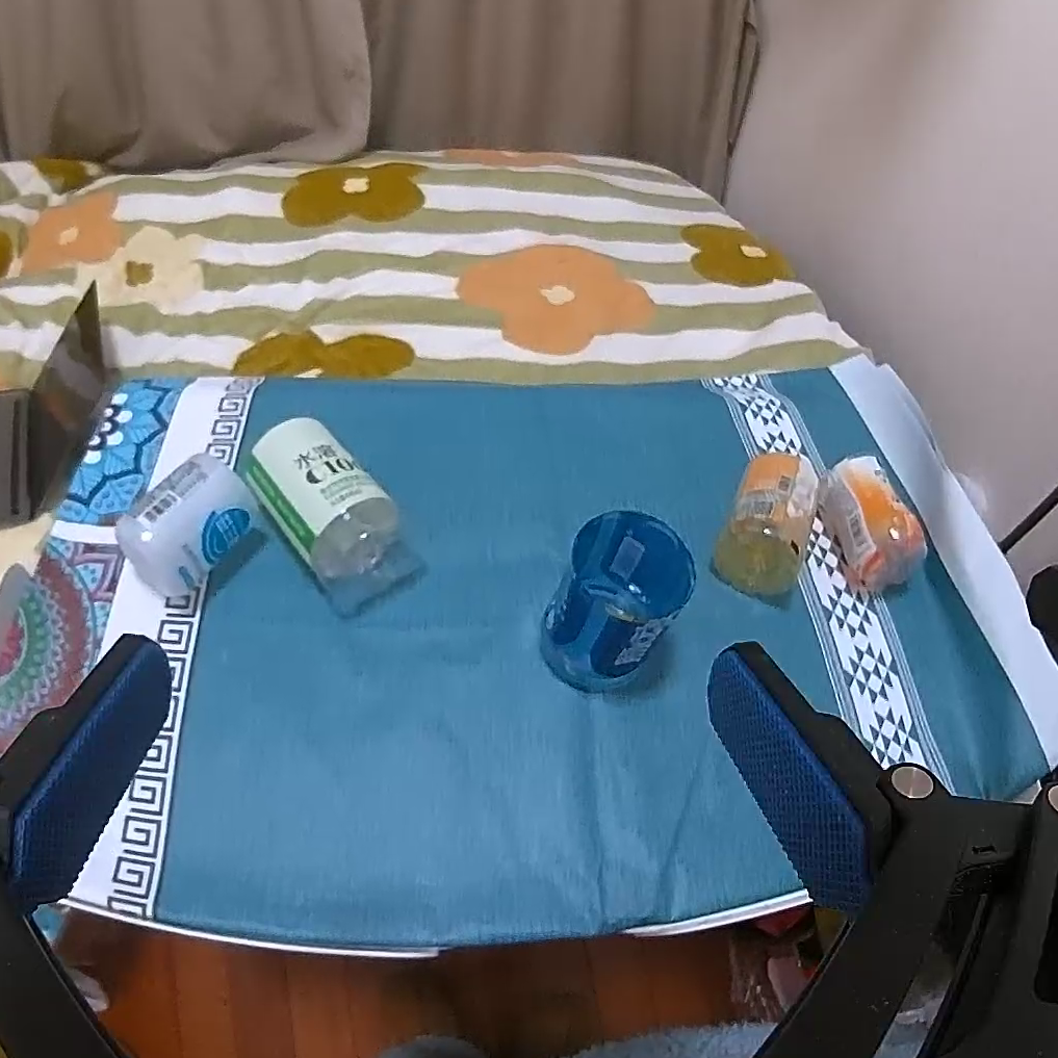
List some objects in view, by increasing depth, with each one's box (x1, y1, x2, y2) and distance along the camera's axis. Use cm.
clear plastic bottle: [115, 454, 257, 599]; 34.0 cm
clear plastic bottle: [242, 418, 419, 615]; 34.8 cm
blue plastic cup: [541, 511, 696, 692]; 35.1 cm
clear plastic bottle: [819, 456, 927, 594]; 35.2 cm
clear plastic bottle: [713, 453, 819, 597]; 35.6 cm

